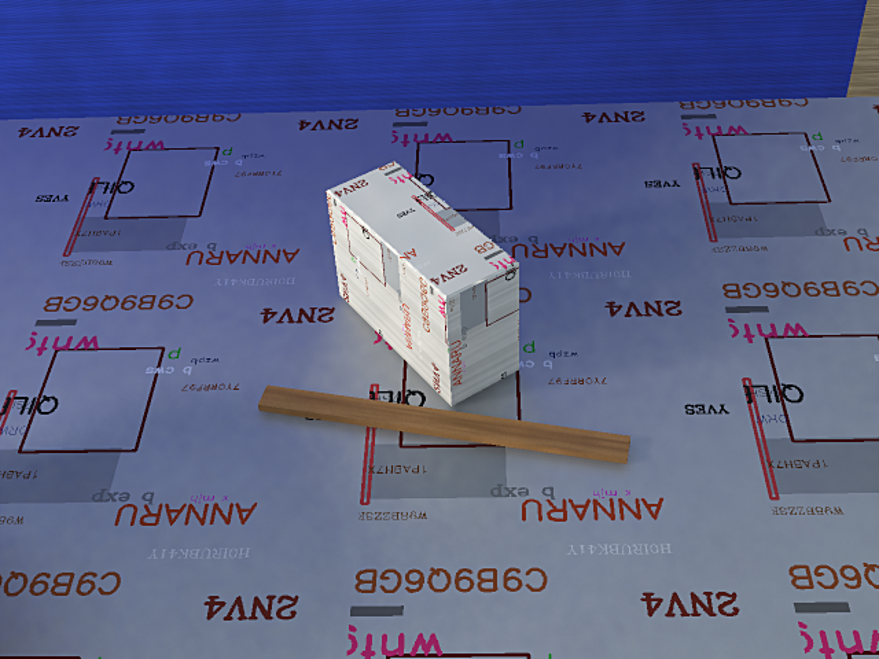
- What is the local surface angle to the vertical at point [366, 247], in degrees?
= 0
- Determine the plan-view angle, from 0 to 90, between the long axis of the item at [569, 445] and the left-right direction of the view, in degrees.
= 13
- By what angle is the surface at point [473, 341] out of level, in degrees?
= 90
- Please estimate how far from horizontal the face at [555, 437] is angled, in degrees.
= 0
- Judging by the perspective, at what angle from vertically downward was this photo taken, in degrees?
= 47
